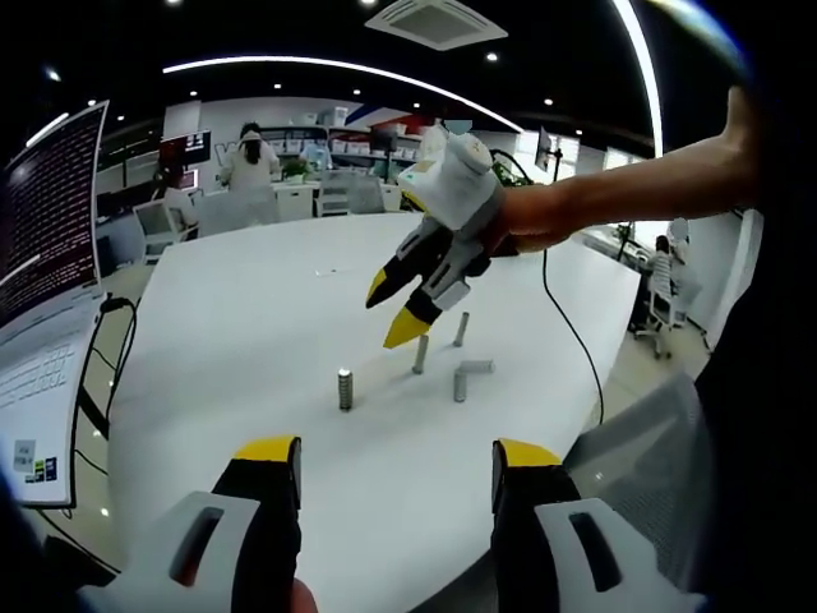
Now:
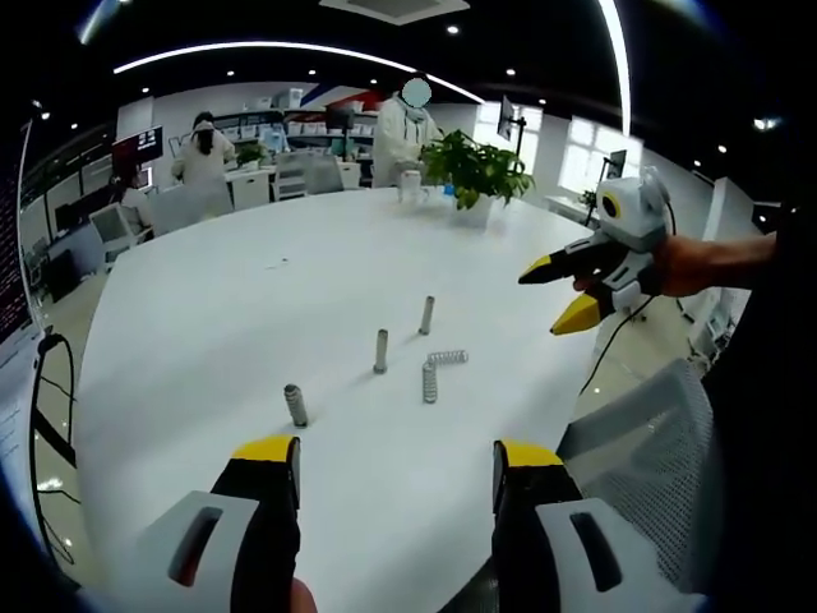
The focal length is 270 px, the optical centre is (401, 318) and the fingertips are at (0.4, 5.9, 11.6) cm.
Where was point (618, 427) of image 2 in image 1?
[621, 436]
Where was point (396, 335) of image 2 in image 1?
[434, 343]
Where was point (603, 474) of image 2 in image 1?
[606, 480]
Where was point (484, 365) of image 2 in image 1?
[511, 376]
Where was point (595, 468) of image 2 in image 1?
[599, 474]
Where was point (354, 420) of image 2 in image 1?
[391, 410]
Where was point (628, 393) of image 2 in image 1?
[631, 407]
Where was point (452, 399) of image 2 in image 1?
[479, 401]
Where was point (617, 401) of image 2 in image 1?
[621, 414]
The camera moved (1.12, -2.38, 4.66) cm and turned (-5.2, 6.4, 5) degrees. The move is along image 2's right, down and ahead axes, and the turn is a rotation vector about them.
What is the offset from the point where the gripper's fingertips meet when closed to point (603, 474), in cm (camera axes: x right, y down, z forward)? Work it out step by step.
In image 1: (606, 480)
Lens distortion: too large to triangulate
Estimated depth ≈ 19.6 cm
Right of the camera ≈ 22.0 cm
Down from the camera ≈ 17.0 cm
From the fingertips = (right, down, depth) - fingertips = (22.0, 17.0, 19.6) - (0.4, 5.9, 11.6) = (21.6, 11.1, 8.0) cm
Is that point where the fingertips would close? no
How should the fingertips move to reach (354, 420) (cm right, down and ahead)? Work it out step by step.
In image 1: (391, 410)
Lens distortion: too large to triangulate
Estimated depth ≈ 26.1 cm
Right of the camera ≈ -4.9 cm
Down from the camera ≈ 10.5 cm
From the fingertips = (right, down, depth) - fingertips = (-4.9, 10.5, 26.1) - (0.4, 5.9, 11.6) = (-5.3, 4.6, 14.5) cm
Is that point where the fingertips would close? no
